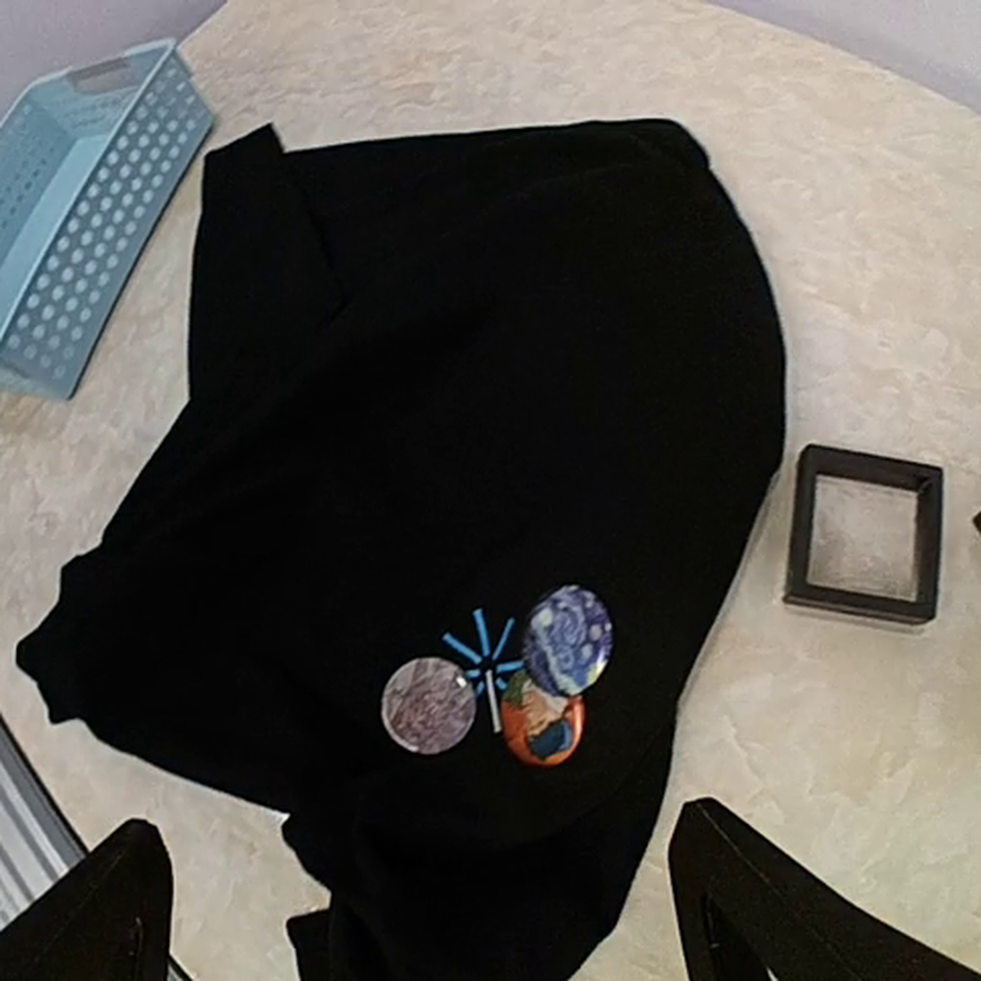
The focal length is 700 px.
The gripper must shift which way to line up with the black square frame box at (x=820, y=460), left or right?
Right
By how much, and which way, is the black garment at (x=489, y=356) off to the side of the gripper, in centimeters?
Right 4.2 centimeters
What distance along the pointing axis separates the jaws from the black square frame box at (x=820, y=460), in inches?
Approx. 7.3 inches
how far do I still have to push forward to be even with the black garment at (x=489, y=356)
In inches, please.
Approx. 10.8 inches
